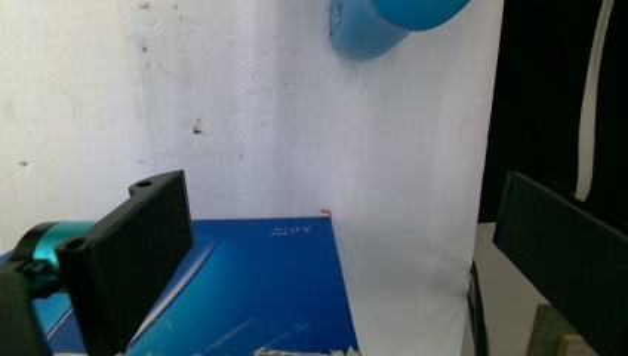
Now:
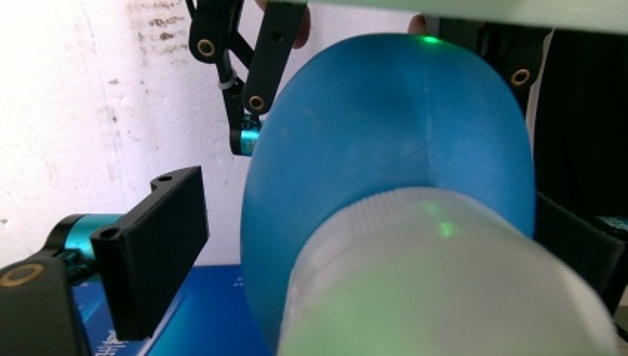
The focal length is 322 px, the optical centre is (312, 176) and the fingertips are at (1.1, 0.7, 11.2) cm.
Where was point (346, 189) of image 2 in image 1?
out of view
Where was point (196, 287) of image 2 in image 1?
[228, 236]
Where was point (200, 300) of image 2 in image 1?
[234, 247]
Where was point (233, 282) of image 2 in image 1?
[270, 232]
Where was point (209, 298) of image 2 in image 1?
[244, 246]
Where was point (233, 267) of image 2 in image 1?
[267, 220]
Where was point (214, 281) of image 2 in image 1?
[247, 231]
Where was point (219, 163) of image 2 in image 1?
[256, 101]
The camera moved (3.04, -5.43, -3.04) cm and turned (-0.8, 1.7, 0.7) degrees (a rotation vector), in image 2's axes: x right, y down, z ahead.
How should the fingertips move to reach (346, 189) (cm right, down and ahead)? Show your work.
Match in image 1: out of view, so can't triangulate
Depth ≈ 6.5 cm
Right of the camera = (x - centre x) * depth / focal length = (346 - 312) * 6.5 / 322 = 0.7 cm
Down from the camera = (y - centre y) * depth / focal length = (189 - 176) * 6.5 / 322 = 0.3 cm
From the fingertips = (right, down, depth) - fingertips = (0.7, 0.3, 6.5) - (1.1, 0.7, 11.2) = (-0.4, -0.4, -4.7) cm
Is that point where the fingertips would close? no
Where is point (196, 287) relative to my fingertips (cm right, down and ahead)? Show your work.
Match in image 1: (228, 236)
Lens distortion: small
Corrected for the turn = (228, 236) rotated by (0.8, -1.7, -0.7) degrees = (219, 233)
Disparity in y = 233 - 287 = -54 px
Pixels from centre = 233 - 176 = 57 px
Depth = (focal length * move down - pixels from centre * move ahead) / disparity = (322 * (-5.43) - 57 * (-3.04)) / (-54) = (-1748.46 - (-173.28)) / (-54) = -1575.18 / (-54) = 29.2 cm
Right of the camera = (x - centre x) * depth / focal length = (196 - 312) * 29.2 / 322 = -10.5 cm
Down from the camera = (y - centre y) * depth / focal length = (287 - 176) * 29.2 / 322 = 10.1 cm
From the fingertips = (right, down, depth) - fingertips = (-10.5, 10.1, 29.2) - (1.1, 0.7, 11.2) = (-11.6, 9.4, 18.0) cm
Is that point where the fingertips would close? no
